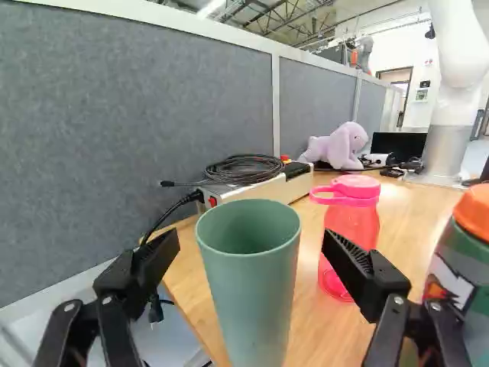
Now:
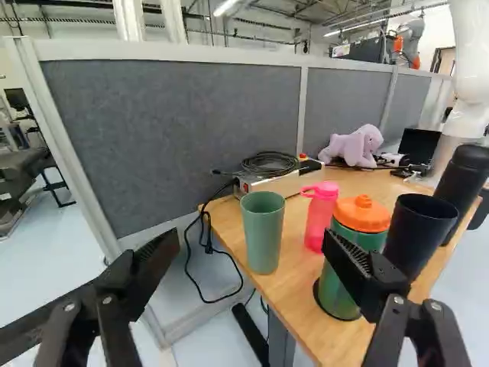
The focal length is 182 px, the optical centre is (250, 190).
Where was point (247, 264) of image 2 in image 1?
[225, 352]
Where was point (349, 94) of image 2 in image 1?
[321, 95]
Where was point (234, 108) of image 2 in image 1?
[189, 94]
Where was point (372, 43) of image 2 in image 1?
[332, 52]
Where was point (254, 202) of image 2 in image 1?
[229, 223]
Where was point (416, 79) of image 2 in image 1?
[375, 87]
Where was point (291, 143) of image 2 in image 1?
[266, 146]
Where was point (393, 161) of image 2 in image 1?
[378, 161]
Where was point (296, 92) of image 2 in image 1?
[268, 85]
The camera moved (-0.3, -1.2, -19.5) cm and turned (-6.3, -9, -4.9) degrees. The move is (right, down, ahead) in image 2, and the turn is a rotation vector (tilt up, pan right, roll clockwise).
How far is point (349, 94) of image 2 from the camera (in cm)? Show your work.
Same point in image 1: (321, 95)
Lens distortion: small
Without the rotation = (321, 95) rotated by (6.3, 9, 4.9) degrees = (373, 67)
Shift in y = 67 − 94 = -27 px
Pixels from centre = 67 − 190 = -123 px
Depth = (focal length × move down − pixels from centre × move ahead) ÷ shift = (182 × (-1.2) − (-123) × (-19.5)) ÷ (-27) = (-218.4 − 2398.5) ÷ (-27) = -2616.9 ÷ (-27) = 96.9 cm
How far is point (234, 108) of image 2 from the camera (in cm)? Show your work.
Same point in image 1: (189, 94)
Lens distortion: small
Without the rotation = (189, 94) rotated by (6.3, 9, 4.9) degrees = (226, 67)
Shift in y = 67 − 108 = -41 px
Pixels from centre = 67 − 190 = -123 px
Depth = (focal length × move down − pixels from centre × move ahead) ÷ shift = (182 × (-1.2) − (-123) × (-19.5)) ÷ (-41) = (-218.4 − 2398.5) ÷ (-41) = -2616.9 ÷ (-41) = 63.8 cm
